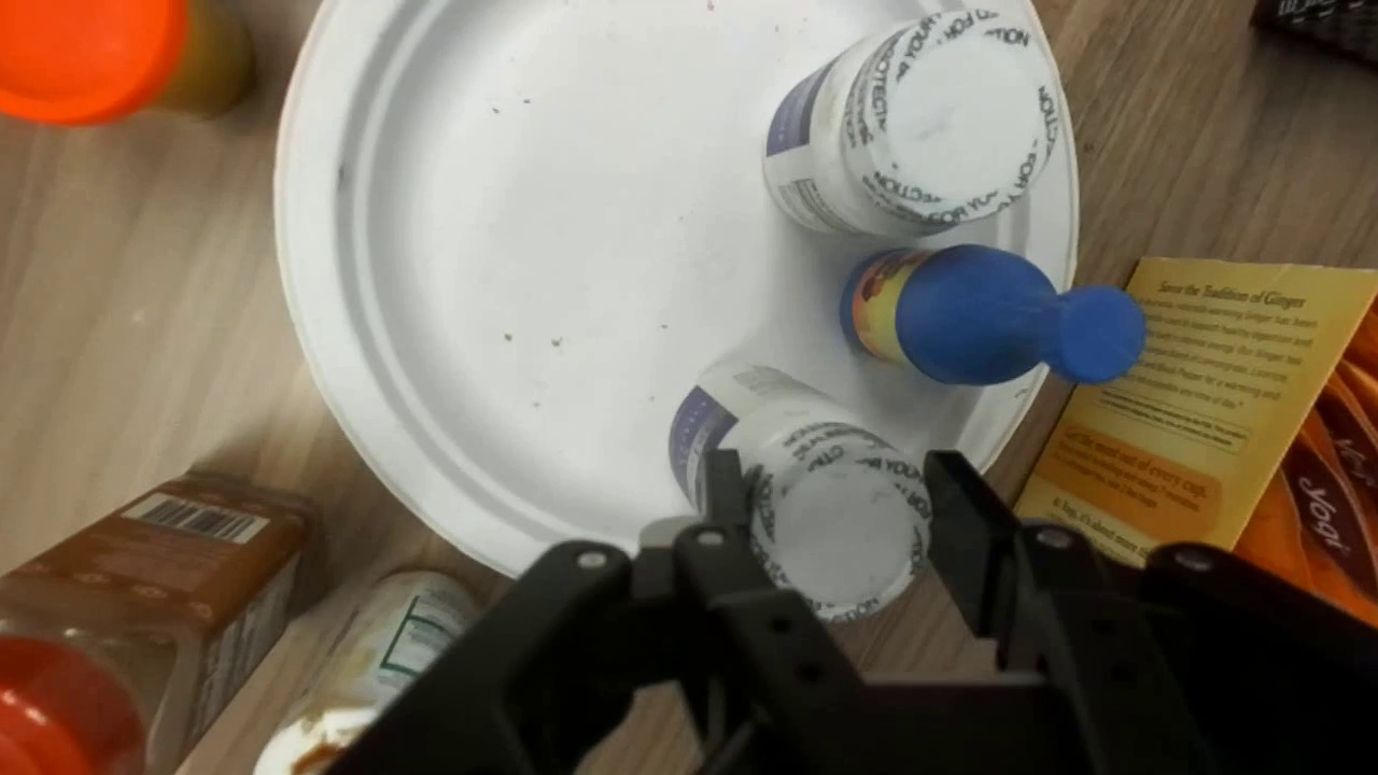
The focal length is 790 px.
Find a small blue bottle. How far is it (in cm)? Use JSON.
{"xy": [954, 310], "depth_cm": 17.0}
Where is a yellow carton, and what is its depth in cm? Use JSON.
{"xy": [1175, 442], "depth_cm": 20.9}
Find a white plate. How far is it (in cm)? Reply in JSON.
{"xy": [543, 249], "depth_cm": 22.8}
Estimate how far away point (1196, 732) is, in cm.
7.8
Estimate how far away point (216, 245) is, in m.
0.219
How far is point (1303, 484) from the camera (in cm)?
20.0
